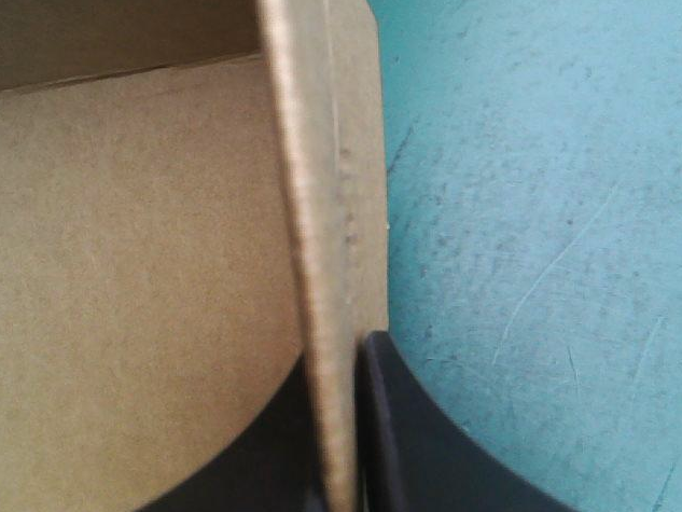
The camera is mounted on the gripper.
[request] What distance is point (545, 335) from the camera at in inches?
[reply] 9
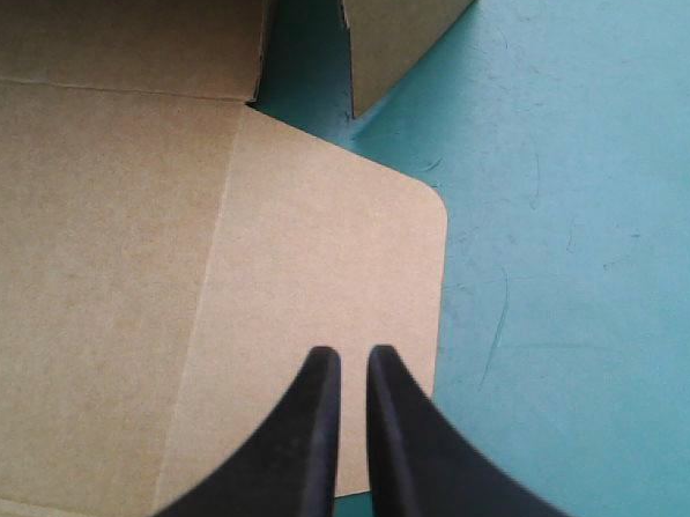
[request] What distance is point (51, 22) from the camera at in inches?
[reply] 11
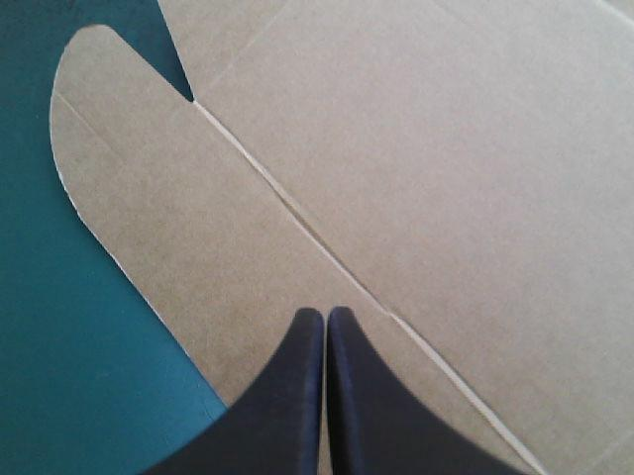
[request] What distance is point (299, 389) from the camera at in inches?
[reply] 3
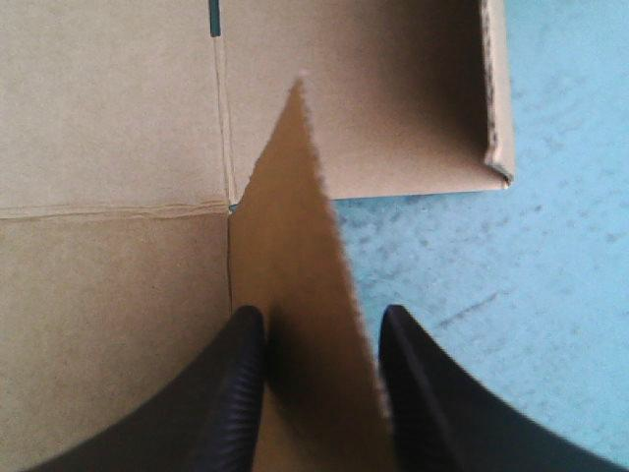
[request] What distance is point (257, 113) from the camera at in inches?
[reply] 7
